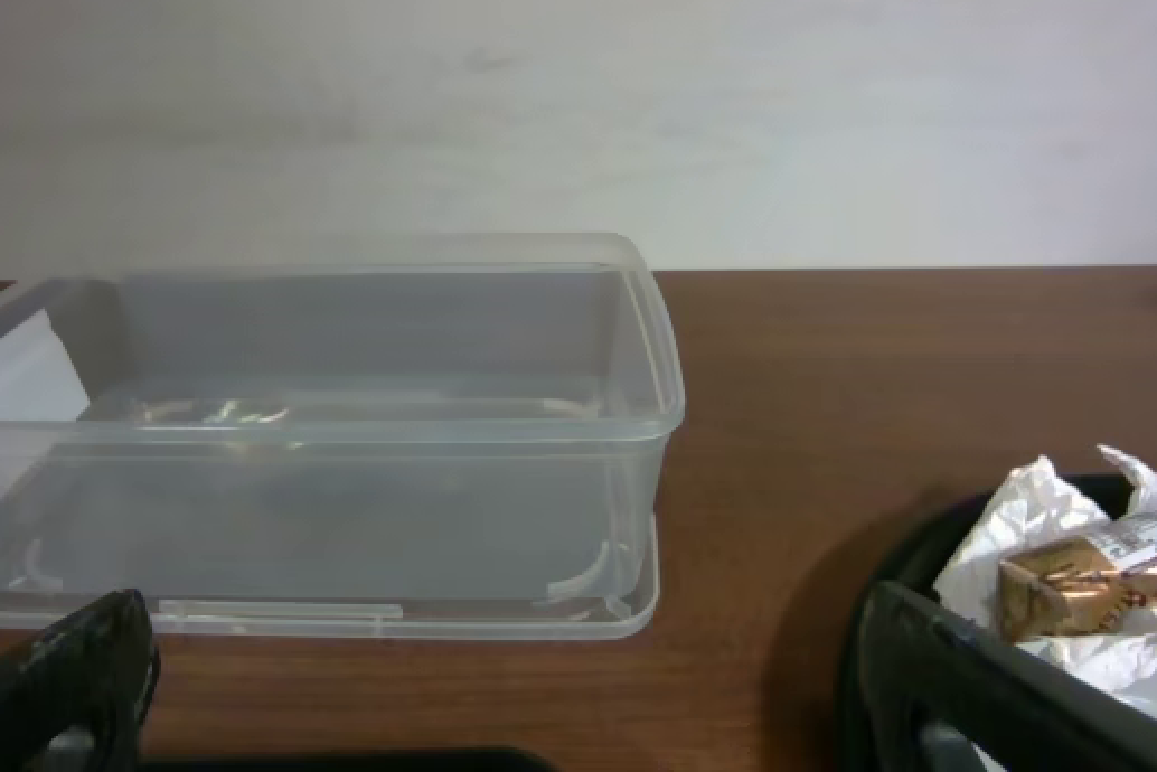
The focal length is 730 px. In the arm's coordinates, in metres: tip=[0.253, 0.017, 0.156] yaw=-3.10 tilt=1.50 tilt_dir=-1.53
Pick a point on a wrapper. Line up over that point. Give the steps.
Wrapper: at (1104, 560)
Spot straight below the gripper: below the picture
Gap right in the picture ≈ 0.223 m
Gap up in the picture ≈ 0.137 m
Picture right, in the arm's axes = (cos(yaw), sin(yaw)) = (cos(-3.10), sin(-3.10)) = (-0.999, -0.042)
Picture up, in the arm's axes = (-sin(yaw), cos(yaw)) = (0.042, -0.999)
Move = gap right * picture right + gap up * picture up = 0.223 * (-0.999, -0.042) + 0.137 * (0.042, -0.999) = (-0.217, -0.146) m
Goal = tip + move = (0.253, 0.017) + (-0.217, -0.146) = (0.036, -0.129) m
Length of the move = sqrt((-0.217)^2 + (-0.146)^2) = 0.262 m
Lined up to begin with (within 0.02 m)? 0.262 >= 0.02, so no
